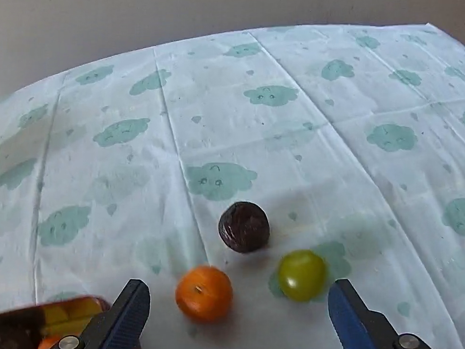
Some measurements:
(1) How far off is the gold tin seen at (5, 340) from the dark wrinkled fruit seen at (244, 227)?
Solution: 22.0 centimeters
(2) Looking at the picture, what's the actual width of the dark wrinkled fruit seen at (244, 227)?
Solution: 3.9 centimeters
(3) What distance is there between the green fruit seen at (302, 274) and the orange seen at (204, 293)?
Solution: 6.6 centimeters
